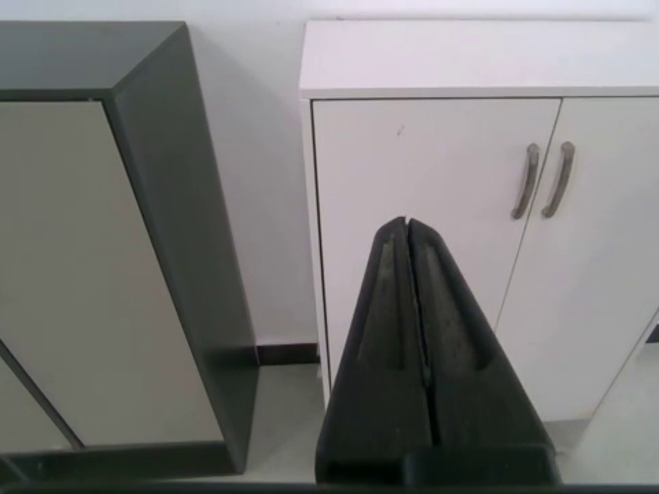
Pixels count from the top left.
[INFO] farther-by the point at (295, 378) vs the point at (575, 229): 0.445 m
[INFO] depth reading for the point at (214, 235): 0.653 m
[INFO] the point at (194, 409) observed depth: 0.643 m
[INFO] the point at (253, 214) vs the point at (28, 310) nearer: the point at (28, 310)
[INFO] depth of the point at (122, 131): 0.398 m
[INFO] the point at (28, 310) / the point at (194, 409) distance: 0.245 m
